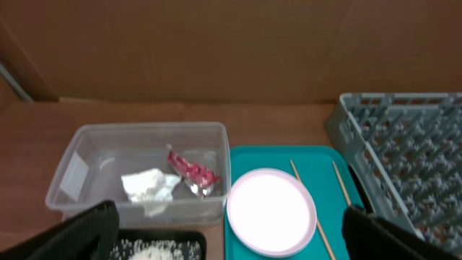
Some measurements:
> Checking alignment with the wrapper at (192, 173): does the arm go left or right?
left
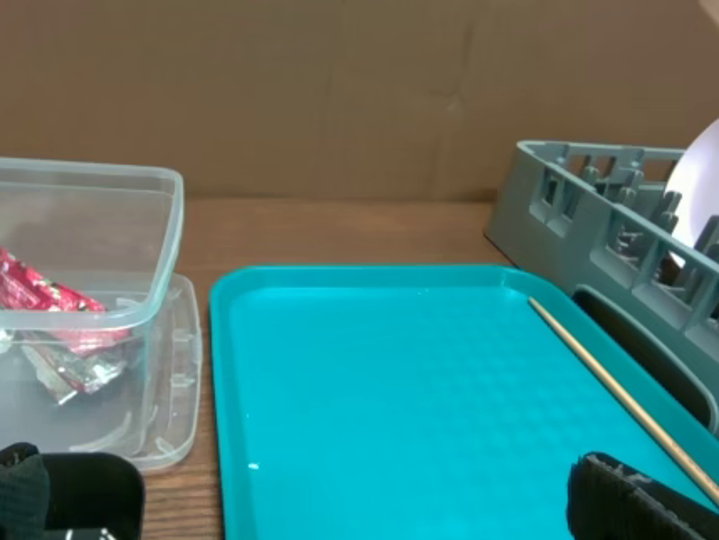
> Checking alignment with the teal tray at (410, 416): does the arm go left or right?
right
